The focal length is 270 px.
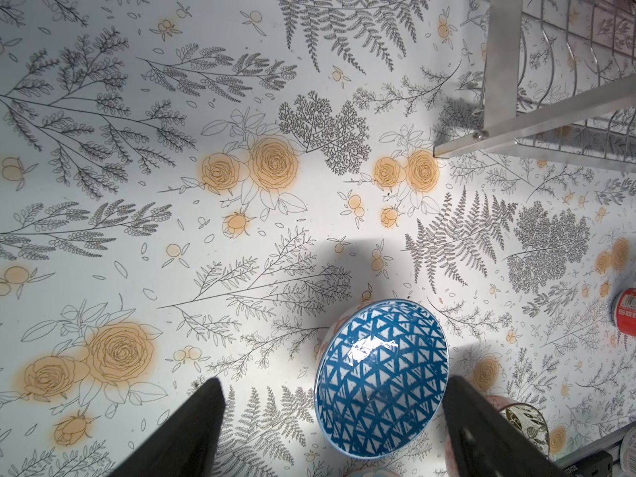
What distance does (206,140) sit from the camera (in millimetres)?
206

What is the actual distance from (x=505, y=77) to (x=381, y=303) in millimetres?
197

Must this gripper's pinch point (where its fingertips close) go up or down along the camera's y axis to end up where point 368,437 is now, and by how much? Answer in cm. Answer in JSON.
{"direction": "down", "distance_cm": 10.0}

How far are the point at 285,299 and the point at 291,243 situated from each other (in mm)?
46

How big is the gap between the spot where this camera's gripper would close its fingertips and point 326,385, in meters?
0.145

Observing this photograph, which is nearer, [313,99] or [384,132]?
[313,99]

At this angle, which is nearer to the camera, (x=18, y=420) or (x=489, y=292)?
(x=18, y=420)

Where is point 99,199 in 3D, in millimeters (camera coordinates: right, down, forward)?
(-149, -25, 191)

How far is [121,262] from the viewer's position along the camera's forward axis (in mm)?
197

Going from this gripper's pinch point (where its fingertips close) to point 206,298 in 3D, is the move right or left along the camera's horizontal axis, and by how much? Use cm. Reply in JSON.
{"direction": "left", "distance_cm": 9.2}

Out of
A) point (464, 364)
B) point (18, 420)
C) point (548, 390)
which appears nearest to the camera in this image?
point (18, 420)

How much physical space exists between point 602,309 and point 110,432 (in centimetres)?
58.9

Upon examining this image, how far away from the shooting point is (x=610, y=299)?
0.372m

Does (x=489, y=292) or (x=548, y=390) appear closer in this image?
(x=489, y=292)

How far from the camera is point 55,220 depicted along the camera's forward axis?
18.5 centimetres

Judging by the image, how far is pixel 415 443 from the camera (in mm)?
289

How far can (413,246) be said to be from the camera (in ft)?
0.878

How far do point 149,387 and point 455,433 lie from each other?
217 mm

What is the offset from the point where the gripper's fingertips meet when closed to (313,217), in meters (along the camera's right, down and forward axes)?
(-0.009, -0.067, 0.140)

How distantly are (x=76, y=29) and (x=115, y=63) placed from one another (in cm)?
2.5

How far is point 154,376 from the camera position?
0.209m

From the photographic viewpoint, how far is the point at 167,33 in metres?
0.194

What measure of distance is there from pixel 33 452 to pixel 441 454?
1.192 feet

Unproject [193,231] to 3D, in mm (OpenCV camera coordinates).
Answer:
(-94, -5, 209)

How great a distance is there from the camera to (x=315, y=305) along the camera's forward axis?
0.242 m

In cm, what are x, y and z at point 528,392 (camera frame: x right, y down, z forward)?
(27.3, 18.7, 33.5)

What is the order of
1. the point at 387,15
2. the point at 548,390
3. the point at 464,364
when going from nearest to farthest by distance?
the point at 387,15 → the point at 464,364 → the point at 548,390
